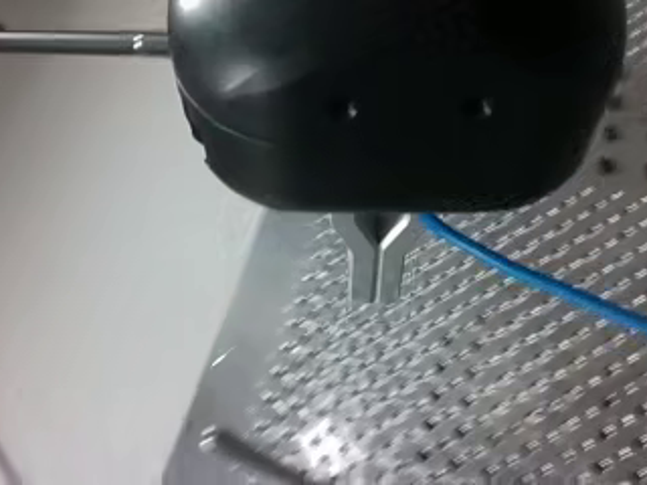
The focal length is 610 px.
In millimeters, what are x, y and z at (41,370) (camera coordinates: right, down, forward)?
(-229, 104, 499)

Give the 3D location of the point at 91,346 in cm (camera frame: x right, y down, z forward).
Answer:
(-18.7, 8.4, 49.6)

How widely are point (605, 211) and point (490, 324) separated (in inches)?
4.54

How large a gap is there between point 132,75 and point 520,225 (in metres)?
0.437

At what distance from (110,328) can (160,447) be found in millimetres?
116

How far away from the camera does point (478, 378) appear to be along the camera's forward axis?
1.296ft

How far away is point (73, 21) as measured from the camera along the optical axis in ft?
2.528

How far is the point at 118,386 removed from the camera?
0.471 m

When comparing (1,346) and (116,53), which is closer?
(1,346)

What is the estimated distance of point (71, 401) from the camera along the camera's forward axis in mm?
477

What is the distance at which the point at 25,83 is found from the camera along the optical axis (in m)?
0.707

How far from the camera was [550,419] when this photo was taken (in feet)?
1.214

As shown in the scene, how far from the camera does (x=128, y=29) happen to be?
28.88 inches

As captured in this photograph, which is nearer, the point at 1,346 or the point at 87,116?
the point at 1,346

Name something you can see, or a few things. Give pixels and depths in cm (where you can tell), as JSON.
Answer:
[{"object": "cable", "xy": [579, 298]}, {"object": "table", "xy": [500, 403], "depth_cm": 38.3}]

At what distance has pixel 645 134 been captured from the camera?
450mm

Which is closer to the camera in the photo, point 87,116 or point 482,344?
point 482,344

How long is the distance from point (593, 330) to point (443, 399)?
0.343ft
